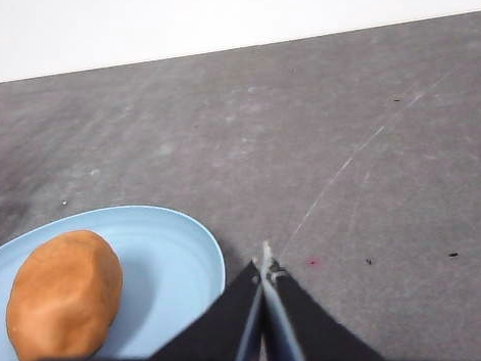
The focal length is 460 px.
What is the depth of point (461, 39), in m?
0.620
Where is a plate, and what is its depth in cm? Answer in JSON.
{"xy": [170, 275], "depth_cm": 32.0}
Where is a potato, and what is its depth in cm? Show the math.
Location: (63, 294)
Opposite edges: (7, 303), (121, 288)
Span in the image = √((121 - 7)² + (303 - 288)²) = 115 px
Real span ≈ 6.3 cm
Distance = focal length · real span / span in the image = 460 · 6.3 / 115 = 25.2 cm
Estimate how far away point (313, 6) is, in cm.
73.0
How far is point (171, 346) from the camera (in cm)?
8.3
